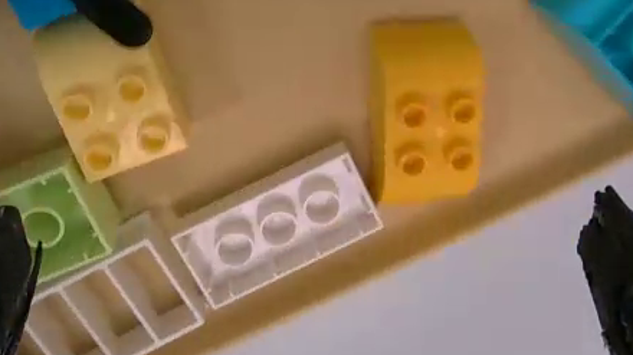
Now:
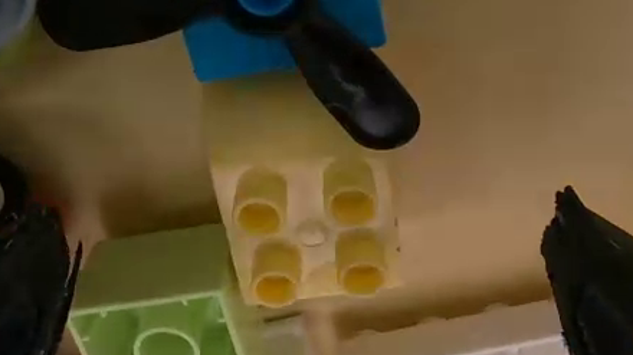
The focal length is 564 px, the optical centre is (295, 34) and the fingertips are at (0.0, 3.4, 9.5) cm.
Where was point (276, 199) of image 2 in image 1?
[87, 97]
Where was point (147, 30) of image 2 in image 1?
out of view
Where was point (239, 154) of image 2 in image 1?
[59, 73]
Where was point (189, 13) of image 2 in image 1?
out of view
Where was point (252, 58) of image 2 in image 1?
[50, 7]
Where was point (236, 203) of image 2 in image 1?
[62, 103]
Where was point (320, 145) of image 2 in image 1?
[109, 60]
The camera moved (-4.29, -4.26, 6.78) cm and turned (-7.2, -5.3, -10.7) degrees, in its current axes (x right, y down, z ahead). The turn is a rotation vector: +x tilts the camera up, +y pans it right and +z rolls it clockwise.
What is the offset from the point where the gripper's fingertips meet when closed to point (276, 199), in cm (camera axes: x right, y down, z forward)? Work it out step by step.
In image 1: (87, 97)
Lens distortion: small
With the camera's turn undone = (87, 97) rotated by (7.2, 5.3, 10.7) degrees = (143, -8)
Disparity in y = -8 - 199 = -207 px
Pixels from centre = -8 - 34 = -42 px
Depth = (focal length · move down - pixels from centre · move ahead) / disparity = (564 · (-4.26) - (-42) · 6.78) / (-207) = (-2402.64 - (-284.76)) / (-207) = -2117.88 / (-207) = 10.2 cm
Right of the camera = (x - centre x) · depth / focal length = (276 - 295) · 10.2 / 564 = -0.3 cm
Down from the camera = (y - centre y) · depth / focal length = (199 - 34) · 10.2 / 564 = 3.0 cm
Offset = (right, down, depth) - fingertips = (-0.3, 3.0, 10.2) - (0.0, 3.4, 9.5) = (-0.3, -0.4, 0.7) cm
Between the fingers? maybe
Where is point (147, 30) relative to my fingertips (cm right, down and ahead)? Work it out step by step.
In image 1: out of view, so can't triangulate
Depth ≈ 8.5 cm
Right of the camera = (x - centre x) · depth / focal length = (147 - 295) · 8.5 / 564 = -2.2 cm
Down from the camera = (y - centre y) · depth / focal length = (30 - 34) · 8.5 / 564 = -0.1 cm
Offset = (right, down, depth) - fingertips = (-2.2, -0.1, 8.5) - (0.0, 3.4, 9.5) = (-2.2, -3.5, -1.0) cm
Between the fingers? no
